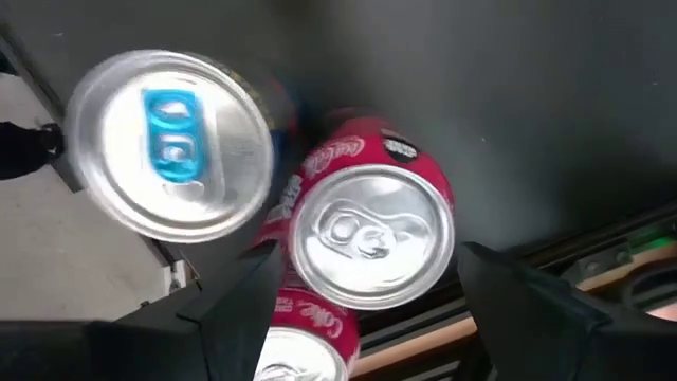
<question>camera to pixel (51, 91) distance pls
Tell me briefly.</question>
<answer>The depth of pixel (51, 91) is 21.8 centimeters.</answer>
<question>Can you measure pixel (250, 102) to pixel (522, 131)? Tell me briefly.</question>
<answer>The Euclidean distance from pixel (250, 102) to pixel (522, 131) measures 20.0 centimeters.</answer>
<question>How far from the camera would you say pixel (522, 123) is? Tell me briefly.</question>
<answer>Looking through the camera, pixel (522, 123) is about 22.5 centimeters away.</answer>
<question>What's the front-to-back distance from pixel (250, 102) to pixel (582, 283), relative to the camera? Tell me briefly.</question>
<answer>Pixel (582, 283) is more remote from the camera than pixel (250, 102) by 16.1 centimeters.</answer>
<question>what depth is pixel (522, 131) at
Tell me briefly.</question>
<answer>The distance between the lens and pixel (522, 131) is 22.7 centimeters.</answer>
<question>camera to pixel (309, 305) distance pls
Tell me briefly.</question>
<answer>The distance between the lens and pixel (309, 305) is 13.6 centimeters.</answer>
<question>What's the z-distance of pixel (66, 305) from the camera? Tell me briefly.</question>
<answer>The range from the camera to pixel (66, 305) is 106.2 centimeters.</answer>
<question>For the log: distance between pixel (66, 305) and pixel (522, 123)? Tell me briefly.</question>
<answer>Straight-line distance, pixel (66, 305) to pixel (522, 123): 134.7 centimeters.</answer>
